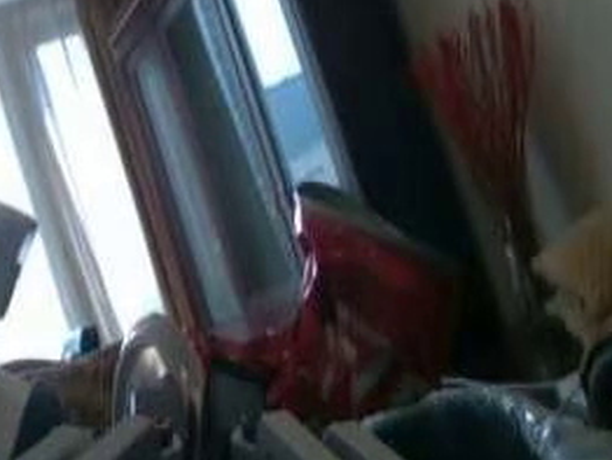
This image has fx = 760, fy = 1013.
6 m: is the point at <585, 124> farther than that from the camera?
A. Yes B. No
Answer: B
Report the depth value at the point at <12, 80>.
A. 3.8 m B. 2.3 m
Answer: A
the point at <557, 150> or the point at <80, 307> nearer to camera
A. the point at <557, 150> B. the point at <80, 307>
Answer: A
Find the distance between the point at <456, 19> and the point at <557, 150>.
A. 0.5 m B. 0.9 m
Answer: A
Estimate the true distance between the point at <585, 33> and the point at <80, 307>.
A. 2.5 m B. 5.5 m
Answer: A
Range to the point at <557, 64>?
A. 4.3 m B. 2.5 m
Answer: B
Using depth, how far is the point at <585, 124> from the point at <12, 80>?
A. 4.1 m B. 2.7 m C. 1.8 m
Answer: B
